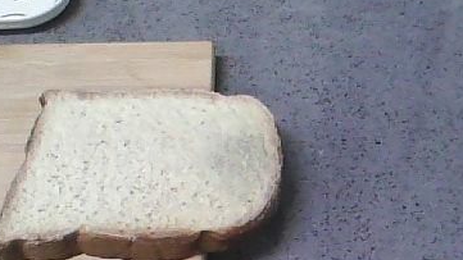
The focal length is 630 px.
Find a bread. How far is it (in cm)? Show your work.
Pixel: (149, 176)
Edge pixels: (15, 178), (280, 175)
Span in pixels = √((280 - 15)² + (178 - 175)²) = 265 px
Real span ≈ 13.8 cm
Depth = focal length × real span / span in pixels = 630 × 13.8 / 265 = 32.8 cm
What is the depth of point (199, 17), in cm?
48.3
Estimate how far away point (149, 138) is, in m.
0.35
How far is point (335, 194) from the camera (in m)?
0.36
